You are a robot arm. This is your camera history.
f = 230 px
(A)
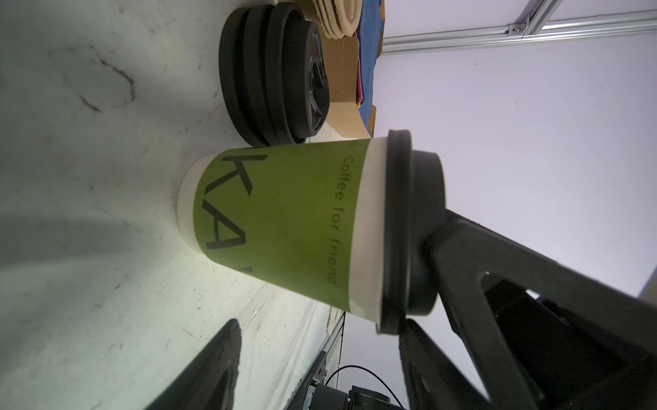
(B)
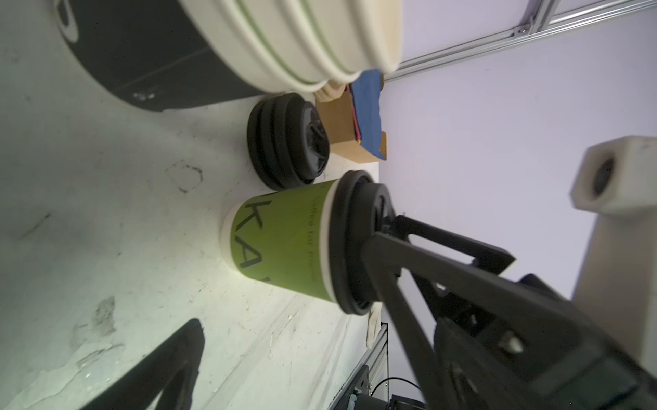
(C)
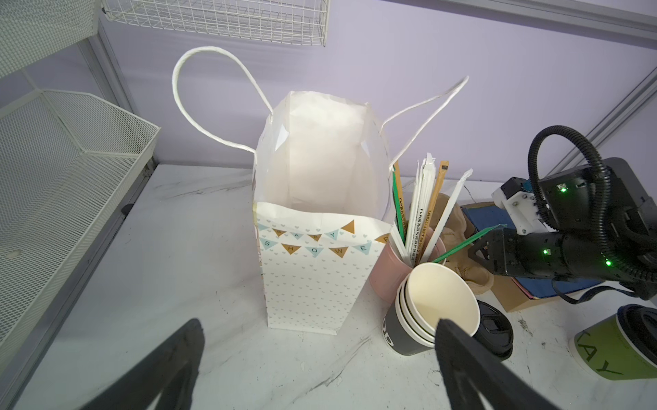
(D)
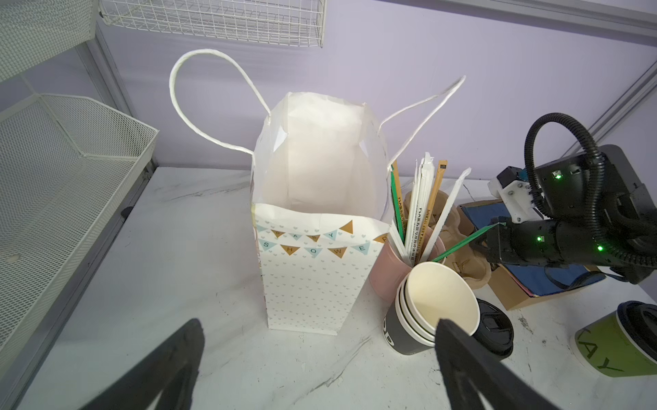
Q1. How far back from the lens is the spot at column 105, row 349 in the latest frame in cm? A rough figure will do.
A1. Roughly 32cm.

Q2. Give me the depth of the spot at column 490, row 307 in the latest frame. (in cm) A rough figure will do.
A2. I'd estimate 39cm.

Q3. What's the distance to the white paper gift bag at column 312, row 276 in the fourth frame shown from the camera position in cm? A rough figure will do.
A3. Around 24cm.

